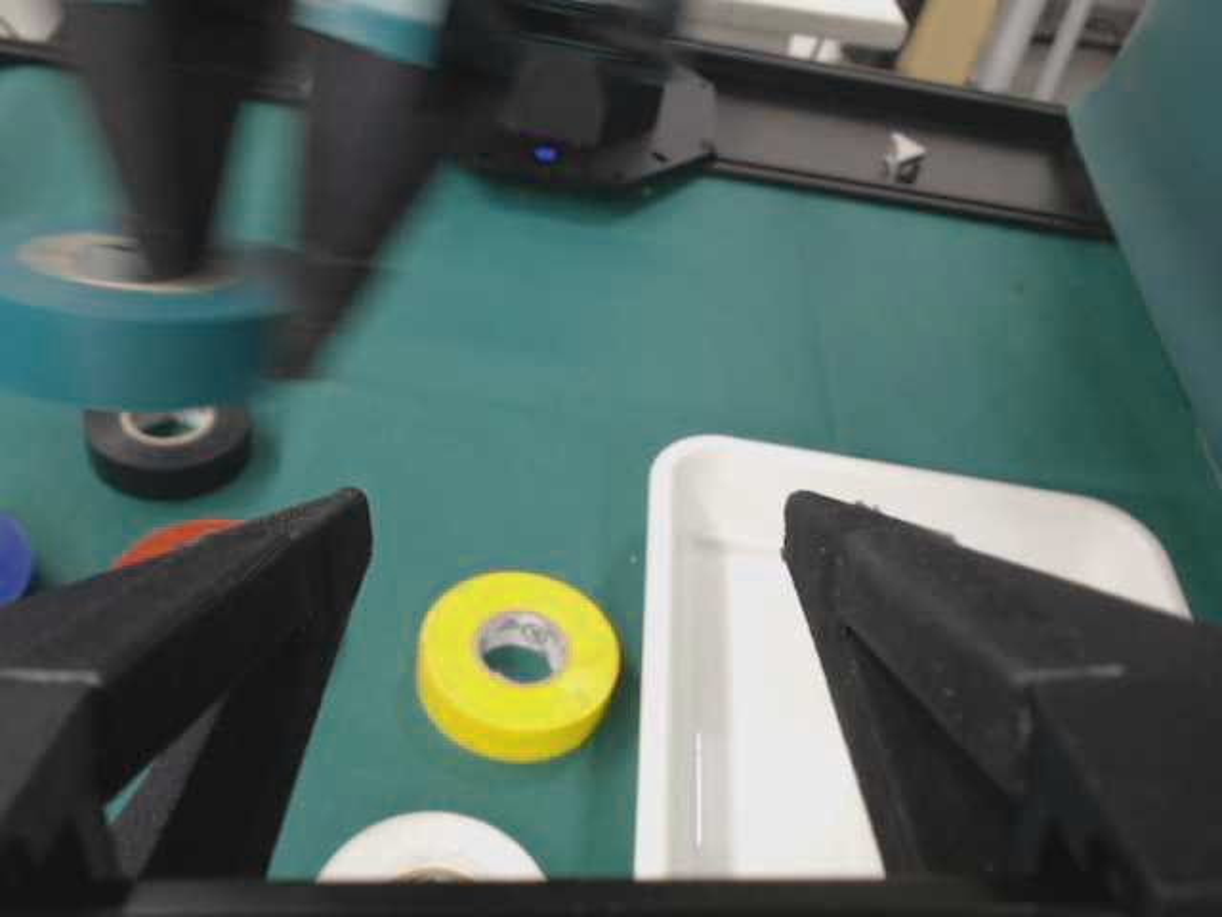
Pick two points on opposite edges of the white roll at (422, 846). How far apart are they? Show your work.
Physical size ≈ 5.5 cm
Edges: (340, 847), (519, 845)
Apparent size = √((519 − 340)² + (847 − 845)²) = 179 px
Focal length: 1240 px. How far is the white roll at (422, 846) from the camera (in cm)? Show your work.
Distance = focal length × physical size ÷ apparent size = 1240 × 5.5 ÷ 179 = 38.1 cm
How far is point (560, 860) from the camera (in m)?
0.407
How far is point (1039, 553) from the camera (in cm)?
53.1
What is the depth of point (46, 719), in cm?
8.3
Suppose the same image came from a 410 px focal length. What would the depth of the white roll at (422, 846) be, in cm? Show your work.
Distance = focal length × physical size ÷ apparent size = 410 × 5.5 ÷ 179 = 12.6 cm
